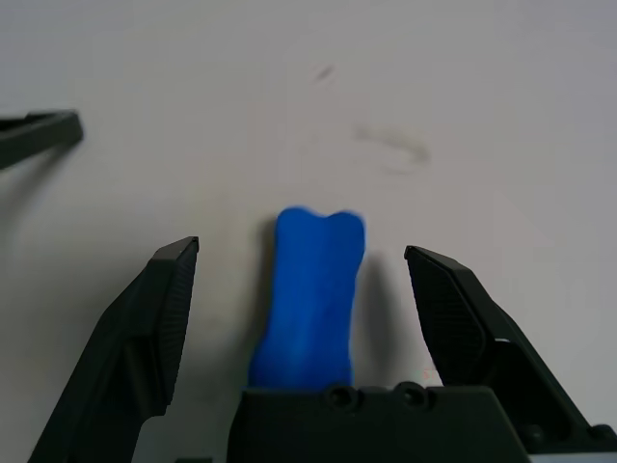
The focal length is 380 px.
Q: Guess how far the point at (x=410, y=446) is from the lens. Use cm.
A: 5.7 centimetres
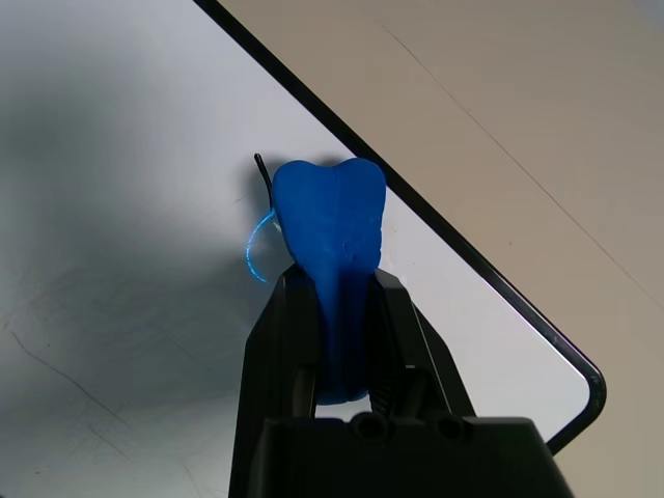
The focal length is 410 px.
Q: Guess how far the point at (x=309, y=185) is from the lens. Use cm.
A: 12.2 centimetres
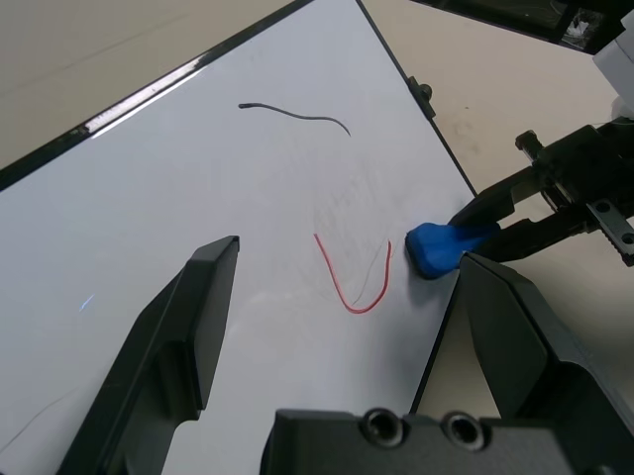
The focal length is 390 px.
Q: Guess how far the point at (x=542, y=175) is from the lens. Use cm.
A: 23.4 centimetres
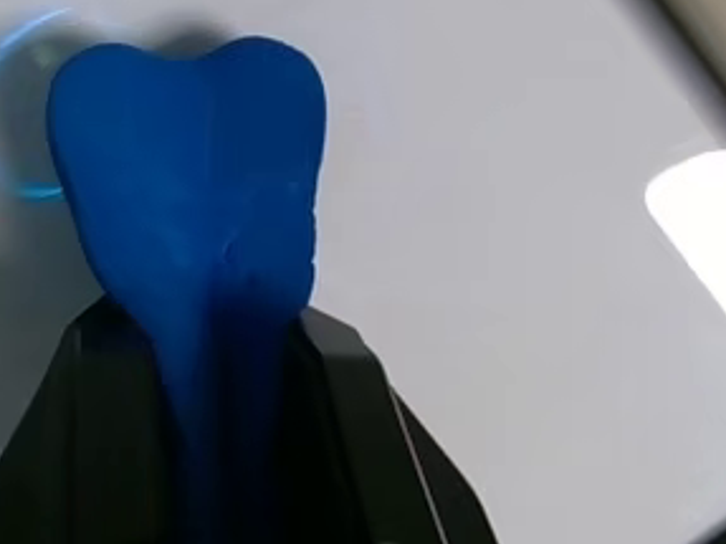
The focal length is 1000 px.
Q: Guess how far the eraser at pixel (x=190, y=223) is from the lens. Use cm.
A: 11.7 centimetres
